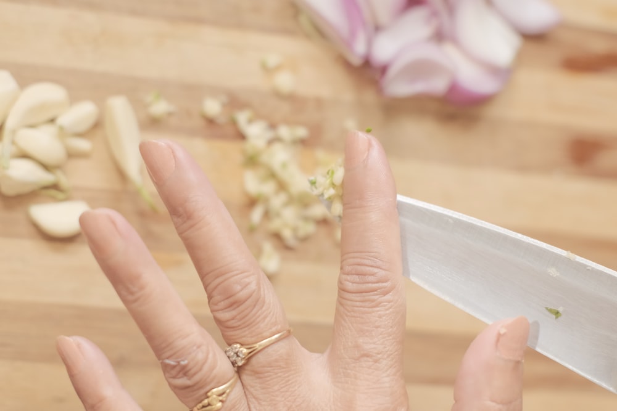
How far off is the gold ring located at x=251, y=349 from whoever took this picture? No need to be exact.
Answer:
Around 23 centimetres.
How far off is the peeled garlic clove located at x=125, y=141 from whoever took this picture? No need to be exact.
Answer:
Around 28 centimetres.
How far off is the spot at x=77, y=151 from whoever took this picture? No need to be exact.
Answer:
Around 28 centimetres.
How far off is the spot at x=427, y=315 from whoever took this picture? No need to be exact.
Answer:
Around 31 centimetres.
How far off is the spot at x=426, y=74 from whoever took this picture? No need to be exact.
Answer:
Around 31 centimetres.
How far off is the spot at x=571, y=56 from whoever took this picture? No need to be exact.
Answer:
Around 33 centimetres.
